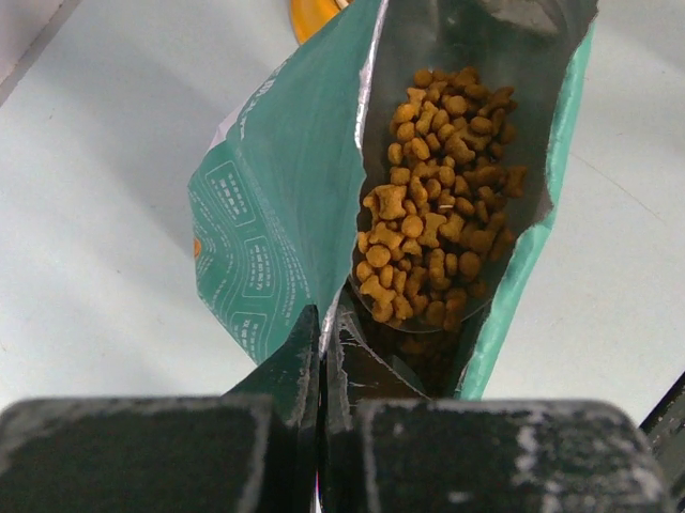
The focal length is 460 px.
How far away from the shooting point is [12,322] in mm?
476

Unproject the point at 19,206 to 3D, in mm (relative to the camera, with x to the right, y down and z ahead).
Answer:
(-347, -53, 482)

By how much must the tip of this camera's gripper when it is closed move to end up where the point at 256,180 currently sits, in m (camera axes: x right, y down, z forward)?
(-0.025, -0.045, 0.013)

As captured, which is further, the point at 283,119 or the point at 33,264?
the point at 33,264

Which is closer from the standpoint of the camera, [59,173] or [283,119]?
[283,119]

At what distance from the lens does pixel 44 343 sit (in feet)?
1.548

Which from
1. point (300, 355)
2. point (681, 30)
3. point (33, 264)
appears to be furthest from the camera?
point (33, 264)

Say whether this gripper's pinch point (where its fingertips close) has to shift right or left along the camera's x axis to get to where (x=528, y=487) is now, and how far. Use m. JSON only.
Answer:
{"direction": "right", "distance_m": 0.018}

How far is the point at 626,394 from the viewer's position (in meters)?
0.420

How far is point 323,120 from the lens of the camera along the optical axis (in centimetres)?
12.5

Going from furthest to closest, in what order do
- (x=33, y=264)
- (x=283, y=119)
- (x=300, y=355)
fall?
1. (x=33, y=264)
2. (x=283, y=119)
3. (x=300, y=355)

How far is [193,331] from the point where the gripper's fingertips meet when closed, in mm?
346

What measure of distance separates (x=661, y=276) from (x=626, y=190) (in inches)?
3.32

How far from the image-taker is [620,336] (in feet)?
1.387

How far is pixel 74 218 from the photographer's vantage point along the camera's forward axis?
476 millimetres

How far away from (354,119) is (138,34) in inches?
18.66

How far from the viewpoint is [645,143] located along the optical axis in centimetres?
43.0

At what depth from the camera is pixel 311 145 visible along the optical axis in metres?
0.129

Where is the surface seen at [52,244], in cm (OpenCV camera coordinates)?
(-30.6, -1.3, 47.7)

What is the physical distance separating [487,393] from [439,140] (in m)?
0.346

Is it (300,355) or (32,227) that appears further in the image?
(32,227)

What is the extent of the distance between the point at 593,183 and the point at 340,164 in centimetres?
39.5

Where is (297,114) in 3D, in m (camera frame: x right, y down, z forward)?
(-0.014, -0.043, 0.138)

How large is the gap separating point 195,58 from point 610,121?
41.4cm

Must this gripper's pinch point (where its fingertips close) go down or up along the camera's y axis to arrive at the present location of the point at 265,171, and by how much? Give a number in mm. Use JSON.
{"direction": "up", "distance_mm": 46}

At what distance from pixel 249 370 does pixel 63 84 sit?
0.365 meters

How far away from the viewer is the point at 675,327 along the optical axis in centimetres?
41.9
